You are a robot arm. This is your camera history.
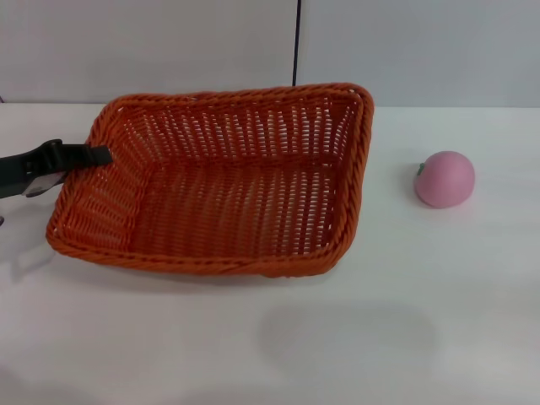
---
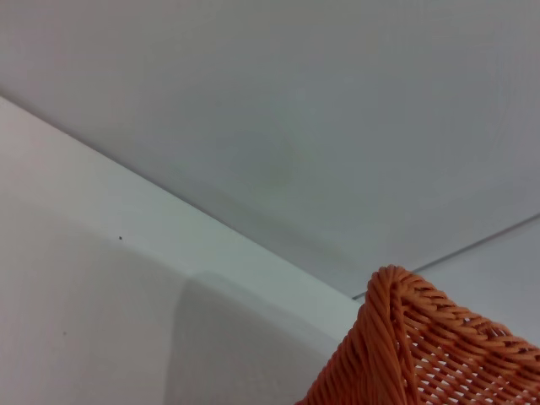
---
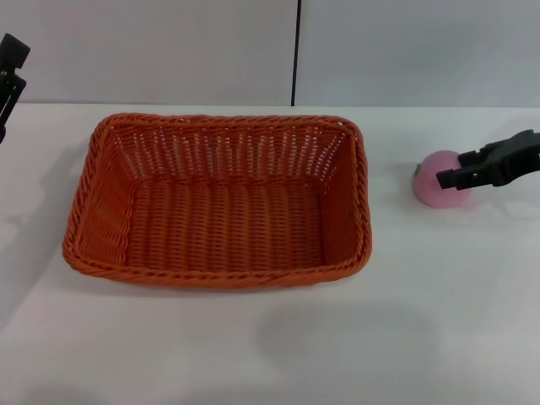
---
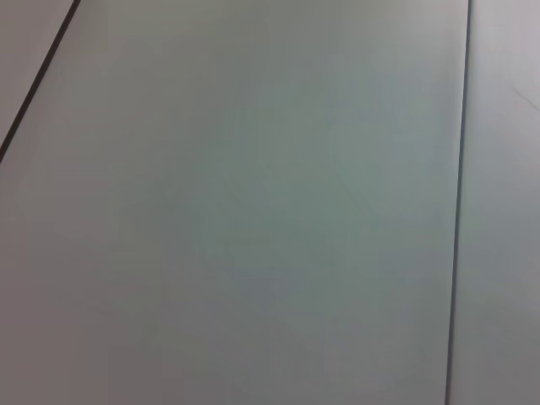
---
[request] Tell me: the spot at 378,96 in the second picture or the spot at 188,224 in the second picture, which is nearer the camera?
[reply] the spot at 378,96 in the second picture
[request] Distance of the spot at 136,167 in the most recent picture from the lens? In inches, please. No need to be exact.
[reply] approx. 14in
